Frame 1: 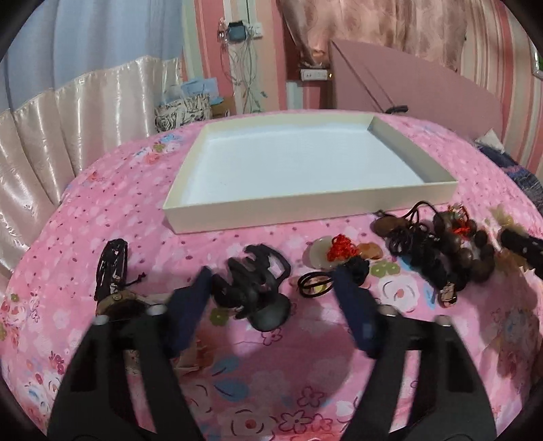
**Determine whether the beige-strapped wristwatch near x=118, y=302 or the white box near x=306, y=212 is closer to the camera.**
the beige-strapped wristwatch

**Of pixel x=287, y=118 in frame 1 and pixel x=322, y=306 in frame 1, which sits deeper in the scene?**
pixel x=287, y=118 in frame 1

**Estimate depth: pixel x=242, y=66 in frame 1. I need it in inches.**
approx. 35.1 inches

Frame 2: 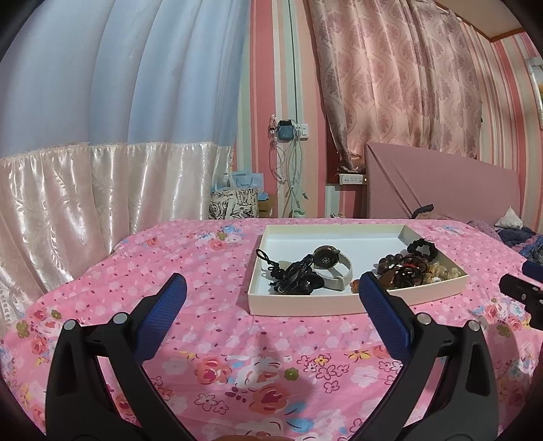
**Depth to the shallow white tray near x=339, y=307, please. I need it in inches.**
approx. 8.6 inches

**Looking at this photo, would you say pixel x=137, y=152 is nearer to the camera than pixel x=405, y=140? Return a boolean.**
true

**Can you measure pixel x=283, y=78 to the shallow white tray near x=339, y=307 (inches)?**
approx. 49.3 inches

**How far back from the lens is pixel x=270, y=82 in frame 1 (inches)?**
approx. 37.8 inches

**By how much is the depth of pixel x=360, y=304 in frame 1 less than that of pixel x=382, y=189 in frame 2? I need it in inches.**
39.0 inches

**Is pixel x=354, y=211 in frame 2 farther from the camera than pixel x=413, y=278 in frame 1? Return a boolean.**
true

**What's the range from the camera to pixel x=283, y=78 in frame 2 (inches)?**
approx. 41.8 inches

